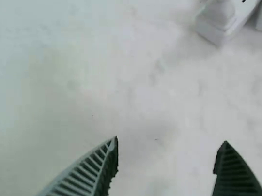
Q: Which of pixel (12,31) and pixel (195,186) is at the front, depth-wise?
A: Pixel (195,186)
Q: If you measured straight from the white block at (219,17) to pixel (112,52) with a ruler, what would you get? No need to be exact. Don't use digits.
A: Ninety millimetres
Q: Which one is farther, camera-wise: the white block at (219,17) or pixel (84,75)?
A: Pixel (84,75)
Q: depth from camera for pixel (178,16)
No need to be exact. Don't use digits.
A: One hundred eighty-nine millimetres
Q: How far back from the lens is pixel (112,52)? No need to be exact. Don't use digits.
A: One hundred ninety-six millimetres
Q: From the camera's point of view, is pixel (131,194) or pixel (45,118) farther away?
A: Pixel (45,118)
Q: Could you tell me how far apart pixel (131,194) and pixel (45,118) really are? No need to be exact. Don't use digits.
A: Ninety-nine millimetres
